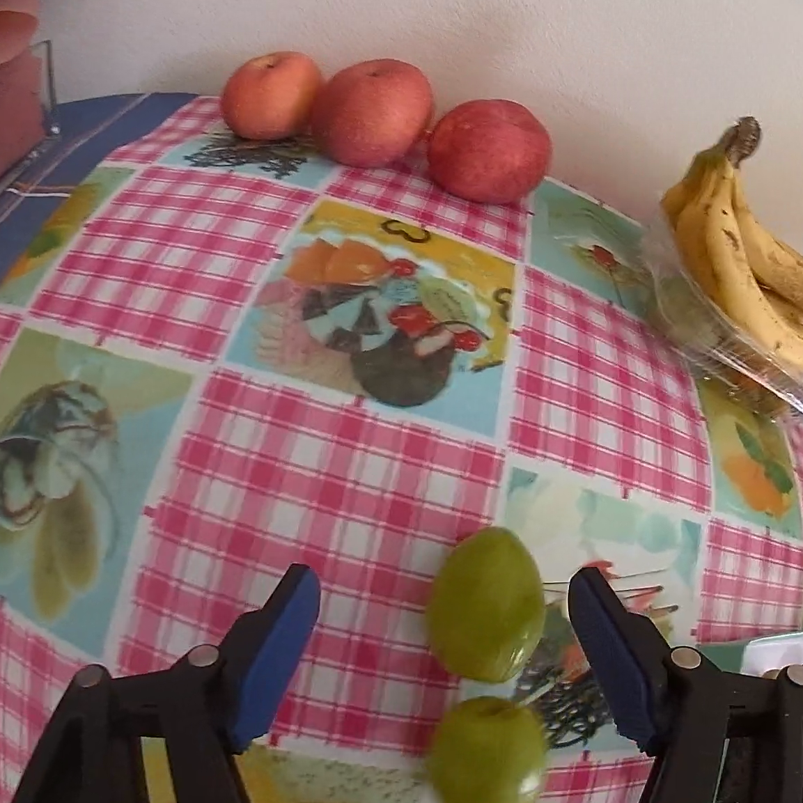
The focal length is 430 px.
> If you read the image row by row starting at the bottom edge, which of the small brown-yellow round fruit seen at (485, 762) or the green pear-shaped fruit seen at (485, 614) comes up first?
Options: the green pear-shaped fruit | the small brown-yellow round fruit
the small brown-yellow round fruit
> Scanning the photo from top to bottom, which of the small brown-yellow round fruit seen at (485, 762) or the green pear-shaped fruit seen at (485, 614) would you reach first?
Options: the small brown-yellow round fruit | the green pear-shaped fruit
the green pear-shaped fruit
